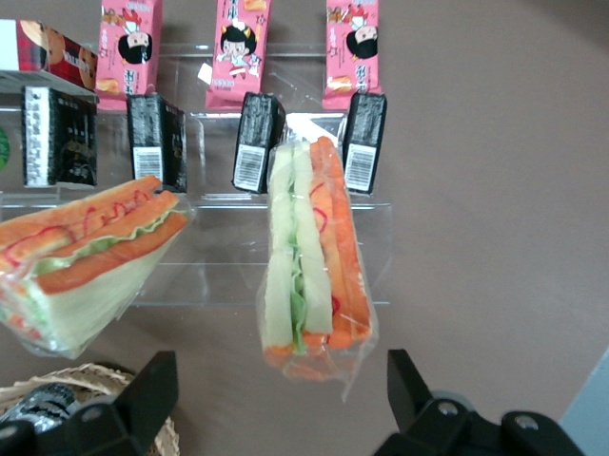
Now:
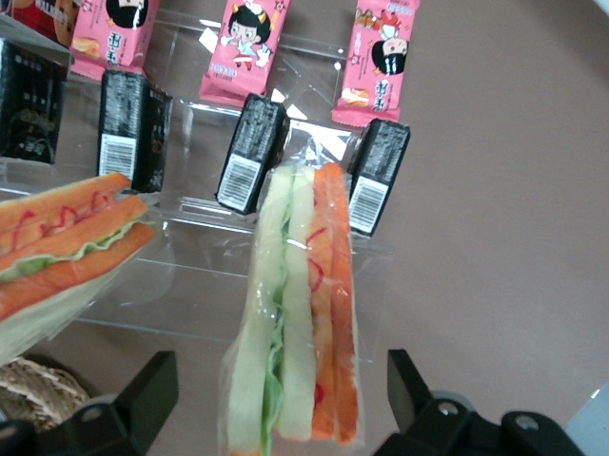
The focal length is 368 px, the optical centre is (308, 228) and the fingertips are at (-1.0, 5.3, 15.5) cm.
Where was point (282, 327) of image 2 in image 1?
[299, 259]
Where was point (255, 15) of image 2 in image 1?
[241, 31]
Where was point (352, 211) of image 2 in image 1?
[349, 174]
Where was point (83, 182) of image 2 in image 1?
[126, 184]
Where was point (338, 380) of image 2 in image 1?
[349, 292]
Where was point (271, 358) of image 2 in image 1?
[293, 281]
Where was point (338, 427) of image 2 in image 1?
[354, 325]
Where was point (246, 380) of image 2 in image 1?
[276, 298]
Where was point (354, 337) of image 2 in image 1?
[359, 260]
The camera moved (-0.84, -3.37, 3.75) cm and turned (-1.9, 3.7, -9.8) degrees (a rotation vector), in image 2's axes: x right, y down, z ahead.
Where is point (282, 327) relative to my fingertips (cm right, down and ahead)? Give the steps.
Match in image 1: (299, 259)
Lens distortion: small
Corrected for the turn = (299, 259) rotated by (1.9, -3.7, 9.8) degrees = (271, 243)
Shift in y = 243 − 327 = -84 px
Pixels from centre = 243 − 228 = 15 px
Depth = (focal length × move down − pixels from centre × move ahead) / shift = (368 × (-3.37) − 15 × 3.75) / (-84) = (-1240.16 − 56.25) / (-84) = -1296.41 / (-84) = 15.4 cm
Right of the camera = (x − centre x) × depth / focal length = (282 − 308) × 15.4 / 368 = -1.1 cm
Down from the camera = (y − centre y) × depth / focal length = (327 − 228) × 15.4 / 368 = 4.1 cm
From the fingertips = (right, down, depth) − fingertips = (-1.1, 4.1, 15.4) − (-1.0, 5.3, 15.5) = (-0.1, -1.2, -0.1) cm
Between the fingers? maybe
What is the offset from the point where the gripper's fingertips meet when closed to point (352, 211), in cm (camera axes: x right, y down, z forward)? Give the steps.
Match in image 1: (349, 174)
Lens distortion: small
Corrected for the turn = (349, 174) rotated by (1.9, -3.7, 9.8) degrees = (335, 168)
Shift in y = 168 − 211 = -43 px
Pixels from centre = 168 − 228 = -60 px
Depth = (focal length × move down − pixels from centre × move ahead) / shift = (368 × (-3.37) − (-60) × 3.75) / (-43) = (-1240.16 − (-225)) / (-43) = -1015.16 / (-43) = 23.6 cm
Right of the camera = (x − centre x) × depth / focal length = (352 − 308) × 23.6 / 368 = 2.8 cm
Down from the camera = (y − centre y) × depth / focal length = (211 − 228) × 23.6 / 368 = -1.1 cm
From the fingertips = (right, down, depth) − fingertips = (2.8, -1.1, 23.6) − (-1.0, 5.3, 15.5) = (3.8, -6.4, 8.1) cm
Between the fingers? no
